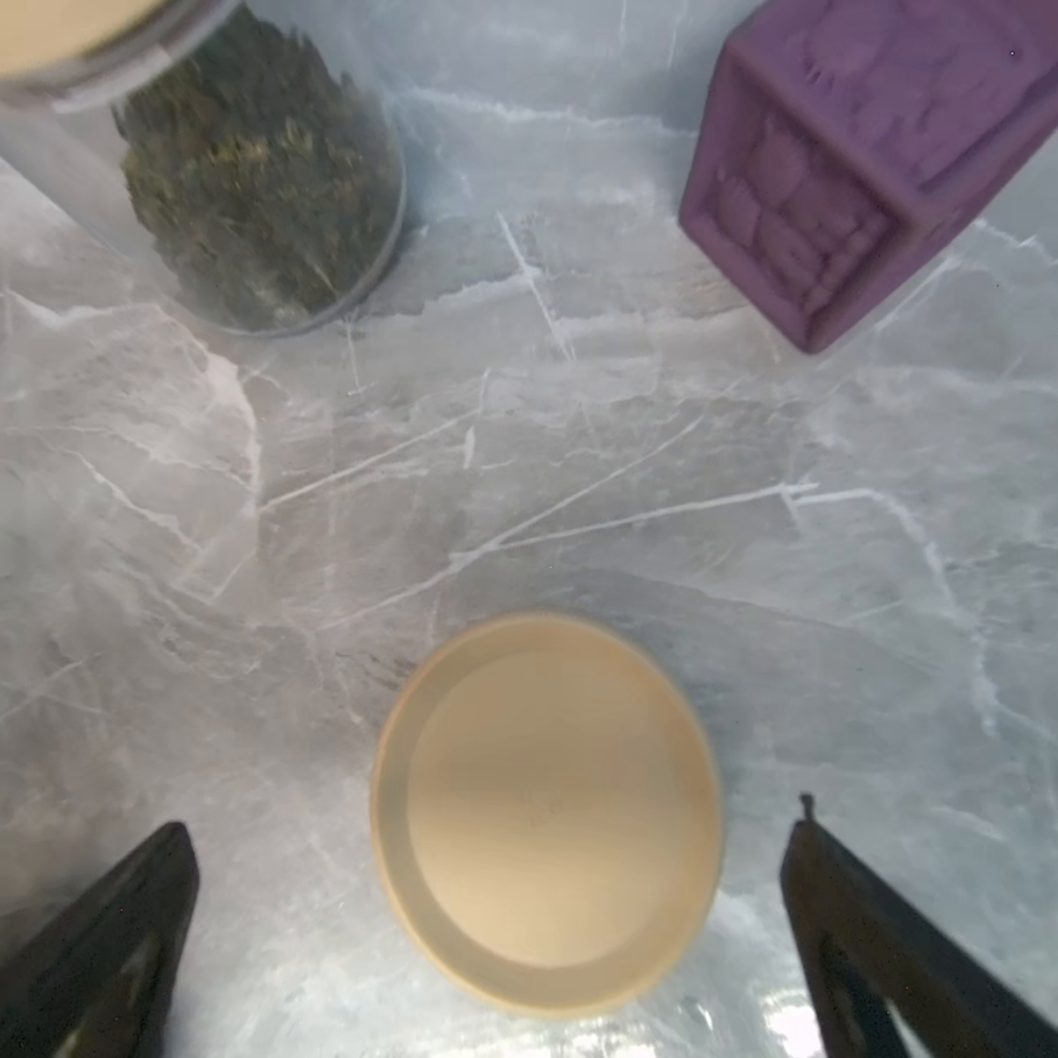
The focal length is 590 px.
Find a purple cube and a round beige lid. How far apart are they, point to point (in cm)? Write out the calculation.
Purple cube: pixel (880, 108), depth: about 11.9 cm
Round beige lid: pixel (545, 780), depth: about 13.9 cm
Offset across the image: about 14.9 cm
Depth offset = 13.9 - 11.9 = 2.0 cm
Total distance = sqrt(offset across the image^2 + depth offset^2) = sqrt(14.9^2 + 2.0^2) = 15.0 cm
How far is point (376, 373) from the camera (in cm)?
18.2
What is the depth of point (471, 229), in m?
0.187
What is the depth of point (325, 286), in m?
0.168
